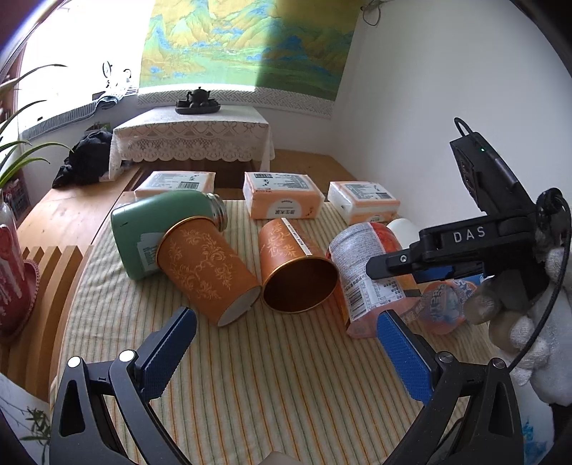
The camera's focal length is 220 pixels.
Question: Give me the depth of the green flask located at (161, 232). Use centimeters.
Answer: 17.3 centimetres

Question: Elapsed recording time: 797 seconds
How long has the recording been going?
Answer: It has been going for 797 seconds.

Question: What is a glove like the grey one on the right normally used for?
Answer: Covering and protecting the hand

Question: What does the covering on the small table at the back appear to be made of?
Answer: It looks like white lace or a similar patterned fabric.

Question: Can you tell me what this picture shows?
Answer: A black gripper is seen over a striped cloth-covered table holding several cups or tumblers and small boxes, while a gloved hand holds a black handheld device on the right and a smaller cloth-covered table stands in the background.

